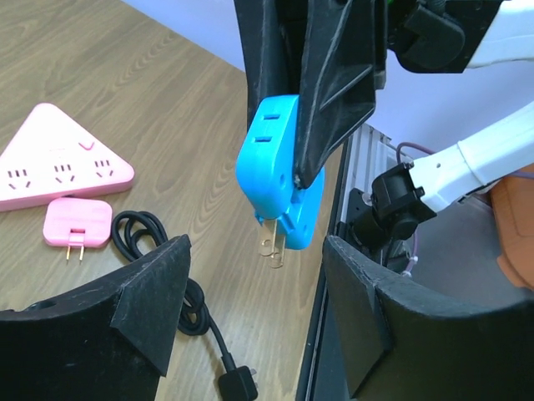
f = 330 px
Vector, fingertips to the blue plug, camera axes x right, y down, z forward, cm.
(0.4, -3.0, -2.5)
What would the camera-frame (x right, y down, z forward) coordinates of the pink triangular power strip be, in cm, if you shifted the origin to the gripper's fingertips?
(-23.7, -6.8, 21.4)
